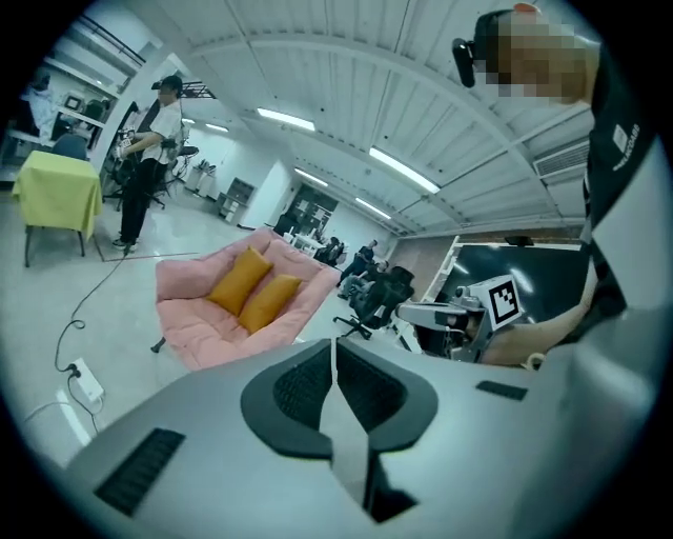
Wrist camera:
The camera is separated from pixel (302, 311) by 0.66 metres.
Comparing how far pixel (370, 270) and pixel (464, 304) are from the camera, the nearer is pixel (464, 304).
The vector from pixel (280, 137) to pixel (302, 311) has a length of 4.71 metres.
From the camera, pixel (364, 172) is more distant than pixel (362, 140) by 1.06 metres.
The estimated distance from pixel (464, 304) to pixel (406, 197) is 4.02 metres.
